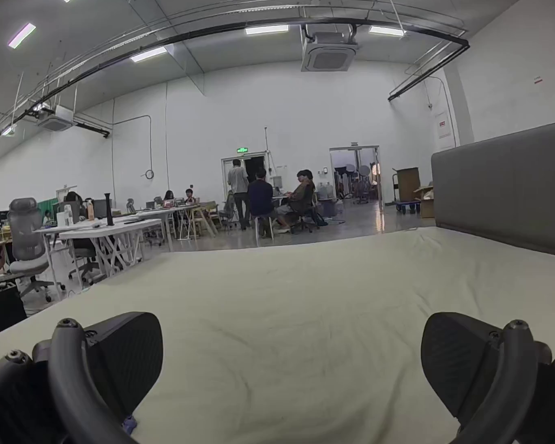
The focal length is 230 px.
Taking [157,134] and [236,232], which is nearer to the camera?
[236,232]

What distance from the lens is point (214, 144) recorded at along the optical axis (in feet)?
22.730

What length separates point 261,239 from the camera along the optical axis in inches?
171.24

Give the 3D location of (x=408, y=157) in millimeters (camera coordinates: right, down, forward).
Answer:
(4465, -2146, 6798)

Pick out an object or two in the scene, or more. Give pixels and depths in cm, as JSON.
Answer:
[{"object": "ceiling air-conditioning cassette", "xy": [328, 52], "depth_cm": 332.8}]

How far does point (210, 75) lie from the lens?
658.6cm

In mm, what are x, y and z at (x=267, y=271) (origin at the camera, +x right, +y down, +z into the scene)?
(-44, 219, 1014)

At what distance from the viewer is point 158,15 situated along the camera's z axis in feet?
10.859

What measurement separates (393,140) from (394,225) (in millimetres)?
4119

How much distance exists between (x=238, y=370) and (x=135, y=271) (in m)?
1.005

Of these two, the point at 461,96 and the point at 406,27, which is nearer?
the point at 406,27

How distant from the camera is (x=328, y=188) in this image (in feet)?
22.658

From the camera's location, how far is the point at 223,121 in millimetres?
6824

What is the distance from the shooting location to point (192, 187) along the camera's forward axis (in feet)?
23.310

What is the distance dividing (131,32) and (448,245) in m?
6.635

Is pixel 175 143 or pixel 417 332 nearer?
pixel 417 332

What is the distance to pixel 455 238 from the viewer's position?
995mm

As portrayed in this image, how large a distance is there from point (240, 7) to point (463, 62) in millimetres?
7126
